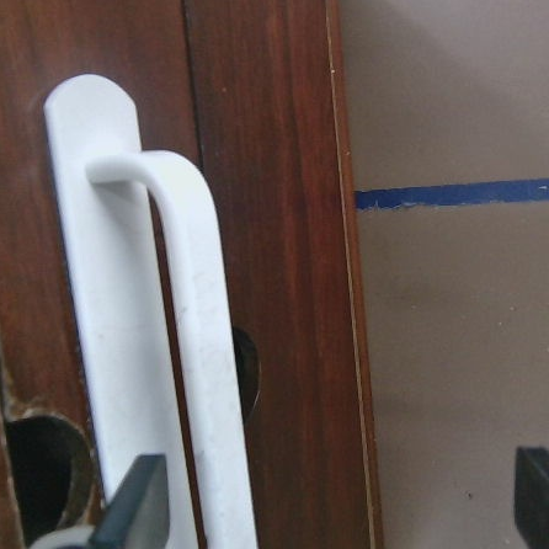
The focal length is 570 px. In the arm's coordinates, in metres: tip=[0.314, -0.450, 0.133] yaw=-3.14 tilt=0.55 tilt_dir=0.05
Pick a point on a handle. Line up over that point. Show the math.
Handle: pixel (105, 179)
Where the gripper would land: (467, 342)
Gap right in the image ≈ -0.047 m
Gap up in the image ≈ 0.080 m
Image right, in the arm's axes = (cos(yaw), sin(yaw)) = (cos(-3.14), sin(-3.14)) = (-1.000, -0.002)
Image up, in the arm's axes = (-sin(yaw), cos(yaw)) = (0.002, -1.000)
Move = gap right × image right + gap up × image up = -0.047 × (-1.000, -0.002) + 0.080 × (0.002, -1.000) = (0.047, -0.080) m
Goal = tip + move = (0.314, -0.450) + (0.047, -0.080) = (0.361, -0.530) m
Length of the move = √(0.047² + (-0.080)²) = 0.093 m
Already lined up (within 0.02 m)? 0.093 ≥ 0.02, so no
